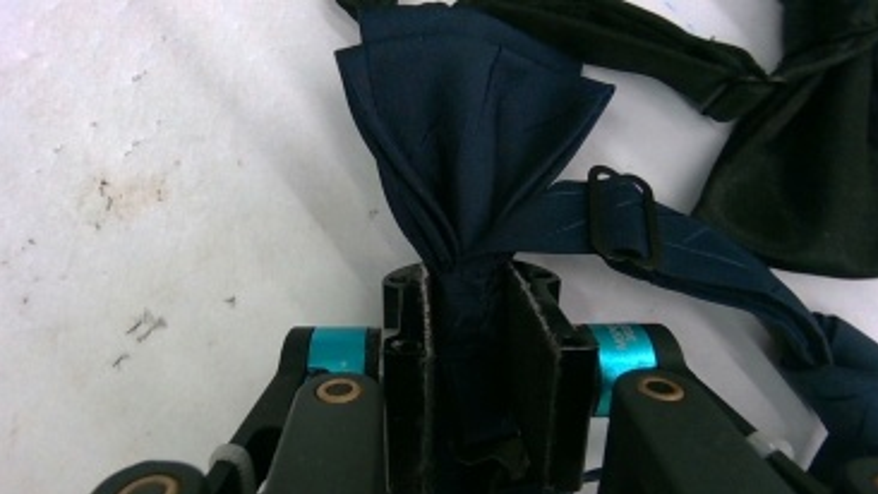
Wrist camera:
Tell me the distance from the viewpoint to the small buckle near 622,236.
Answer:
About 8.0 centimetres from the camera.
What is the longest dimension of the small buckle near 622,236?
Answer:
It's 1.4 centimetres long.
